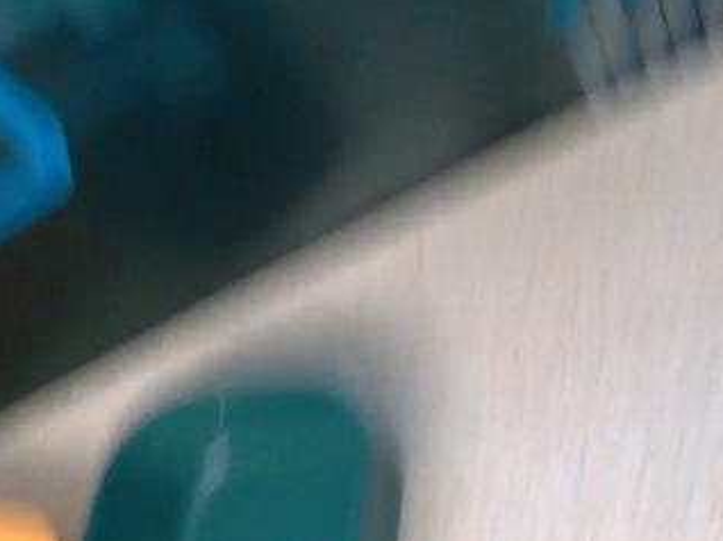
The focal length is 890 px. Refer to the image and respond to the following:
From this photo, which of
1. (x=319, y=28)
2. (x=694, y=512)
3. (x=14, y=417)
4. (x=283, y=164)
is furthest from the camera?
(x=14, y=417)

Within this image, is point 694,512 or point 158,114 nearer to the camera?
point 694,512

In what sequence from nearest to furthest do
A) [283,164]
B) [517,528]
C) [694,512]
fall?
[694,512]
[517,528]
[283,164]

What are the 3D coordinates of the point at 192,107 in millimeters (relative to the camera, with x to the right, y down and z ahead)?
(-87, -84, 483)

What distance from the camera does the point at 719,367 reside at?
406 millimetres

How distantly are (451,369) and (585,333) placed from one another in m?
0.076

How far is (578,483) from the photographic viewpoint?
1.343 ft

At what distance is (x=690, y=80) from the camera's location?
504 millimetres

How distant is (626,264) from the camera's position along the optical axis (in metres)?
0.461

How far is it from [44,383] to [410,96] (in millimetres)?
321

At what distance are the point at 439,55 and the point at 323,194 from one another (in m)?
0.109

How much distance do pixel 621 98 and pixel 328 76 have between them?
173 mm

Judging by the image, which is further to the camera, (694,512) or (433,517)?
(433,517)

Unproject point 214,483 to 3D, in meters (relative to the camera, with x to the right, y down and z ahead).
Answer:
(-0.082, 0.120, 0.501)

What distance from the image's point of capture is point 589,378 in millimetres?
437

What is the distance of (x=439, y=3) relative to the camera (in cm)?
46.1

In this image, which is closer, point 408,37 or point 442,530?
point 442,530

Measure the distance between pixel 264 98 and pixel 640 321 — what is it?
227 millimetres

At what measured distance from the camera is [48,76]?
18.05 inches

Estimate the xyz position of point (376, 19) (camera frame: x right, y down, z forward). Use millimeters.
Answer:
(8, -125, 462)

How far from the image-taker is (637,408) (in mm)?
415

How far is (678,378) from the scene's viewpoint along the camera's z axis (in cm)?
41.3

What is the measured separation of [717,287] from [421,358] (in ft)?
0.532
